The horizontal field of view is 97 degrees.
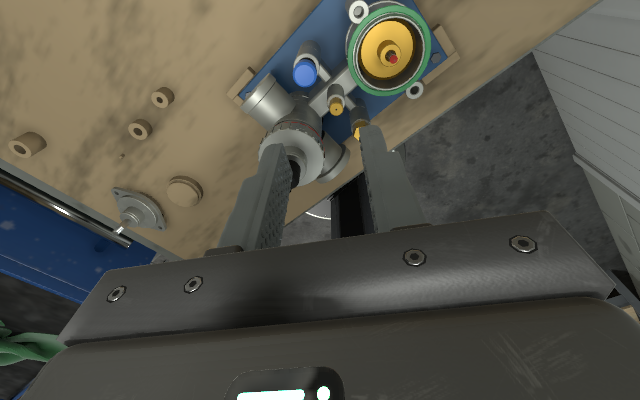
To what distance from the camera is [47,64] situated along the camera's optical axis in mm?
268

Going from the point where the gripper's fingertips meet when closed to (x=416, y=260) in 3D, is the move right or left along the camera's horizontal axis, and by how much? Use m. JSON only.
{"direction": "right", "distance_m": 0.018}

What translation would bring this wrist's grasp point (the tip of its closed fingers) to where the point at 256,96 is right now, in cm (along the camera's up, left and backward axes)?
(5.1, 4.9, -5.9)

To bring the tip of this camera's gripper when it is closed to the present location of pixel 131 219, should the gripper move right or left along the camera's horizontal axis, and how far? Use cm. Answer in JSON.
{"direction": "left", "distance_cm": 23.4}

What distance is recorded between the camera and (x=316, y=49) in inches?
8.64

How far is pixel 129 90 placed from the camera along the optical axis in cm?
28.1

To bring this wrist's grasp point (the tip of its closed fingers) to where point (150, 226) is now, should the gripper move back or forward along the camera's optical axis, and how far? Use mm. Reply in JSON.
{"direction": "forward", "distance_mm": 224}

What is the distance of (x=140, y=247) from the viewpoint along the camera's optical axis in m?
0.522

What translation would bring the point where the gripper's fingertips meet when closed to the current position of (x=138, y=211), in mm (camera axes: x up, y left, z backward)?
(-40, 228, -205)

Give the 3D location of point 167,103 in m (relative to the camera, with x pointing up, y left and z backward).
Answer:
(0.092, 0.146, -0.272)

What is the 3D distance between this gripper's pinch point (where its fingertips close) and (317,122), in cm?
9.0

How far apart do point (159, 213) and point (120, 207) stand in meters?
0.049

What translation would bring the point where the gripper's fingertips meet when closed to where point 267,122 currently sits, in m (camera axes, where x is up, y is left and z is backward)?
(0.035, 0.043, -0.073)

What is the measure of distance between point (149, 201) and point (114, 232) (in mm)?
51

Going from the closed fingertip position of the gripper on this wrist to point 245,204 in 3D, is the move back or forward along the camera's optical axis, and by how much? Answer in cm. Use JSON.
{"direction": "back", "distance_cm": 4.1}

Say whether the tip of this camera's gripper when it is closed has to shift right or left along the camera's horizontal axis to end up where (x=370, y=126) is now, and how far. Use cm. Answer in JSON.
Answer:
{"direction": "right", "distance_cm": 2.2}

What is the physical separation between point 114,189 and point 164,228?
0.074 metres

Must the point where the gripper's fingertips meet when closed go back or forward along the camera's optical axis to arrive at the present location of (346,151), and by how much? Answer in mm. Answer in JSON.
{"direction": "forward", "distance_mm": 100}

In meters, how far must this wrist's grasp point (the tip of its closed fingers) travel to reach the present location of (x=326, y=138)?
0.096

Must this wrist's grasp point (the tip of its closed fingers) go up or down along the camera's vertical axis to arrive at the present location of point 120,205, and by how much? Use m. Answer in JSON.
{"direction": "down", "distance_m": 0.033}
